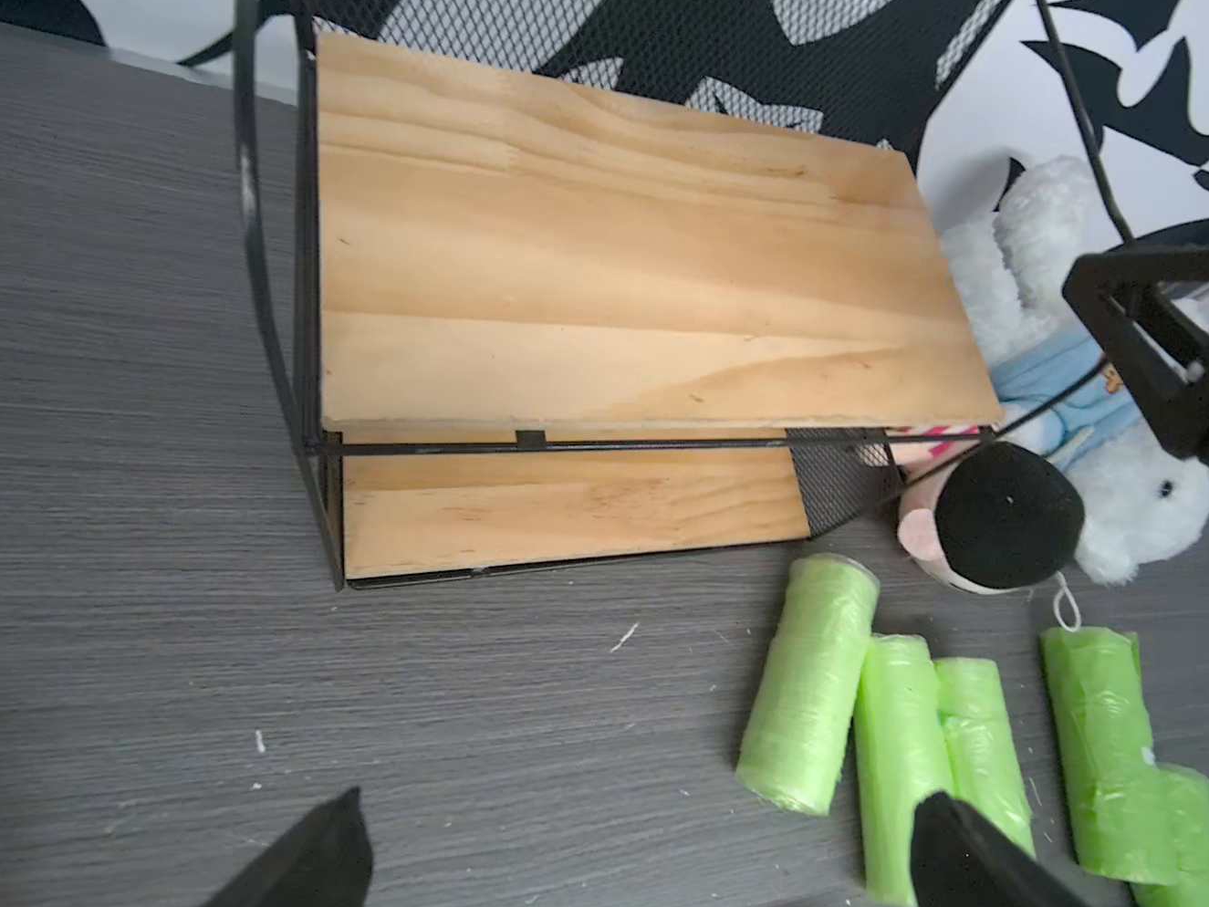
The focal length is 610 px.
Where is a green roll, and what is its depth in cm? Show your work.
Pixel: (797, 728)
Opposite edges: (777, 805), (846, 558)
Apparent span = √((846 - 777)² + (805 - 558)²) = 256 px
Real span ≈ 13.9 cm
Distance from the camera = focal length × real span / apparent span = 610 × 13.9 / 256 = 33.1 cm
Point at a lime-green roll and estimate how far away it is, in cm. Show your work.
Pixel: (974, 709)
Opposite edges: (951, 766), (1015, 752)
Apparent span = √((1015 - 951)² + (766 - 752)²) = 66 px
Real span ≈ 4.0 cm
Distance from the camera = focal length × real span / apparent span = 610 × 4.0 / 66 = 37.0 cm
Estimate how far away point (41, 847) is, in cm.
24.8
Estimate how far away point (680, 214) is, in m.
0.252
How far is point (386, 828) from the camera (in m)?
0.290
